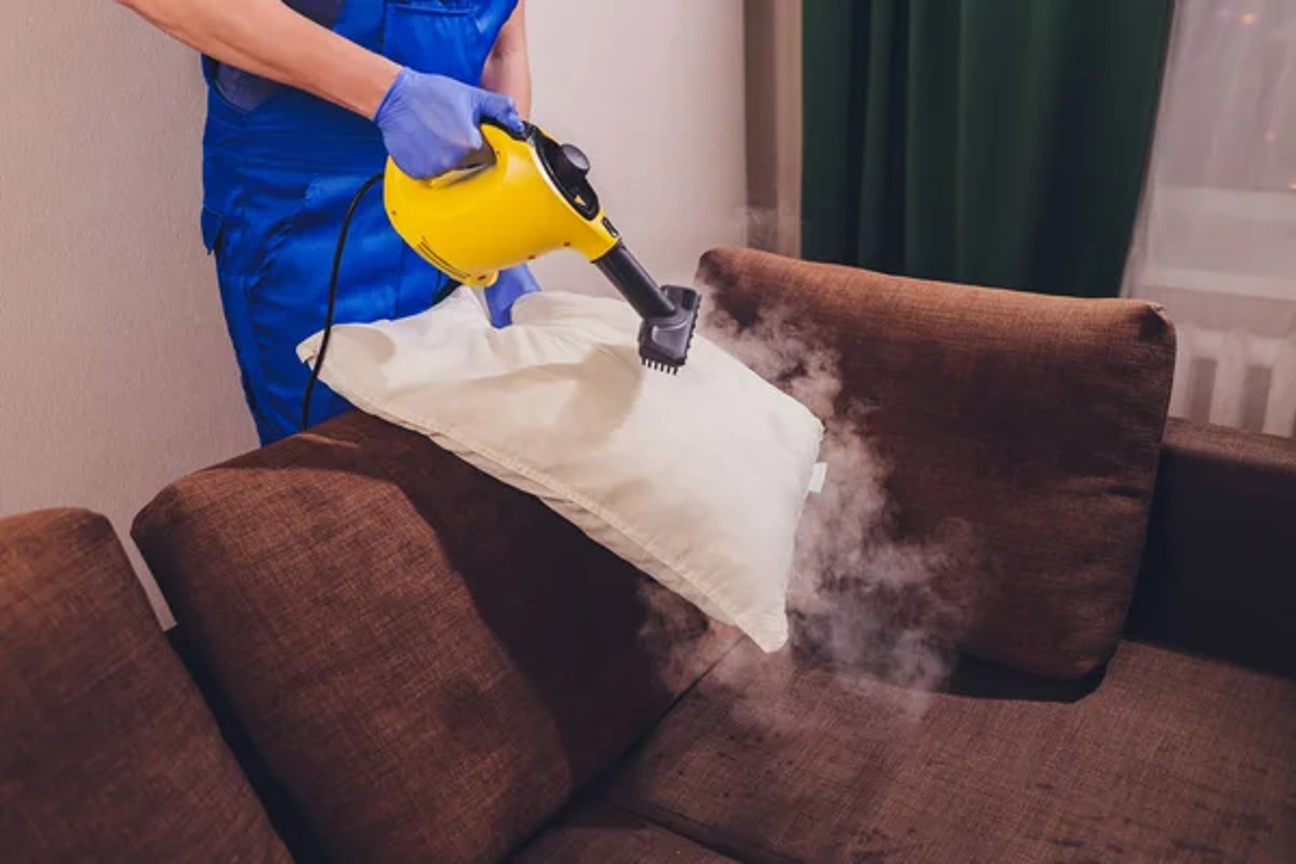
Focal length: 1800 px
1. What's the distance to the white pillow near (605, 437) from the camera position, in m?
2.06 m
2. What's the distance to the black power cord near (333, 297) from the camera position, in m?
2.14 m
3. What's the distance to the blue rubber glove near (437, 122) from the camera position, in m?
1.98 m
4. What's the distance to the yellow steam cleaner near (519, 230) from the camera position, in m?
1.98 m
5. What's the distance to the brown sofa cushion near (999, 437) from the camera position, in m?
2.36 m
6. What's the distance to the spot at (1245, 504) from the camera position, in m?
2.38 m
